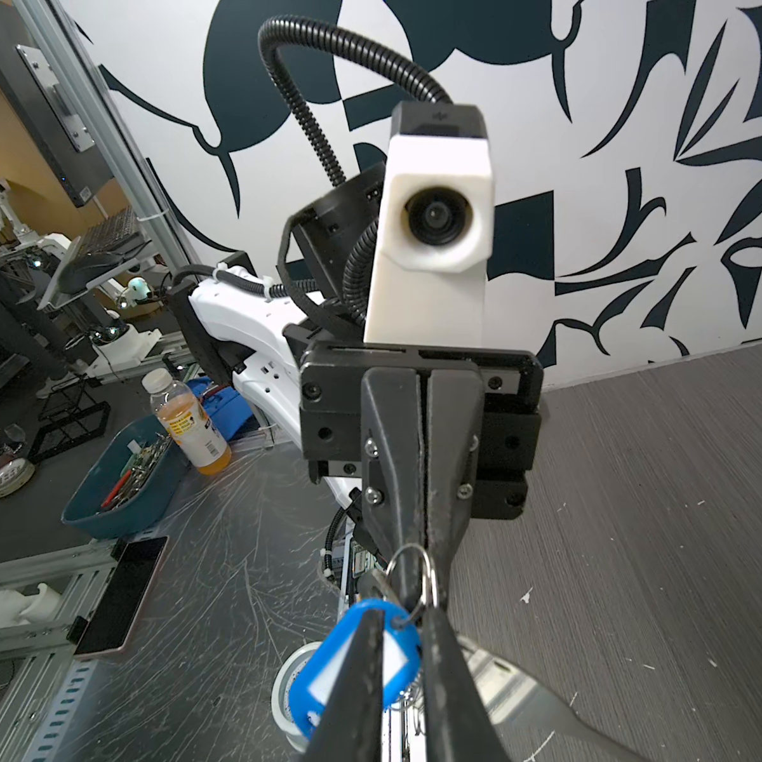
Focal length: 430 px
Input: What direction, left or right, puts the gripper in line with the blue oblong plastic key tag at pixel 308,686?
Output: left
